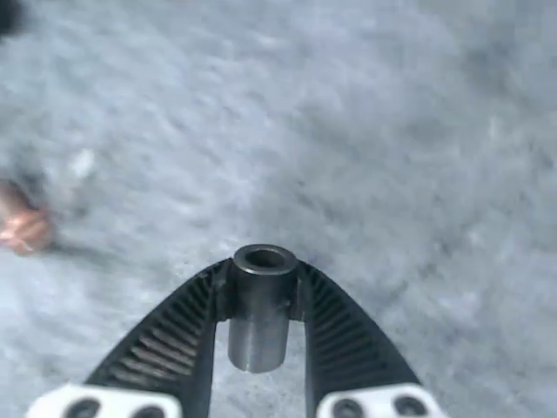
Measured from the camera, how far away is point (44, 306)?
0.139m

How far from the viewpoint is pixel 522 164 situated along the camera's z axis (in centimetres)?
12.1

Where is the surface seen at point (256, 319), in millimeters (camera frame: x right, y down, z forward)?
(-9, 31, 112)

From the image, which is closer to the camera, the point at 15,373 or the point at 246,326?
the point at 246,326

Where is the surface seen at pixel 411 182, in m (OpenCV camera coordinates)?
(0.039, -0.008, 0.123)

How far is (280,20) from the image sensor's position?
10.8cm

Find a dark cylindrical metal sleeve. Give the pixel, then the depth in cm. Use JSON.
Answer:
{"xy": [258, 334], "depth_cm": 11.4}

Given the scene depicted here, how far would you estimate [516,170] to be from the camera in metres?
0.121

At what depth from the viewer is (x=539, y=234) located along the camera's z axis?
0.421ft

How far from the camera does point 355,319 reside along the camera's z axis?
99mm

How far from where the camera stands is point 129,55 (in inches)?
4.39

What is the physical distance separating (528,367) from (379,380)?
0.327 feet

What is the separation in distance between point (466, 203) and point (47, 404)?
0.394ft

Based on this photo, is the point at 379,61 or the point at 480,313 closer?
the point at 379,61

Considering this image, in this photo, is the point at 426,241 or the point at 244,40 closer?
the point at 244,40

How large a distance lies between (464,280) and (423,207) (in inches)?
1.23

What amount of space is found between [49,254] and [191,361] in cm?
7.9

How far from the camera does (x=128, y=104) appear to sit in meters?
0.116
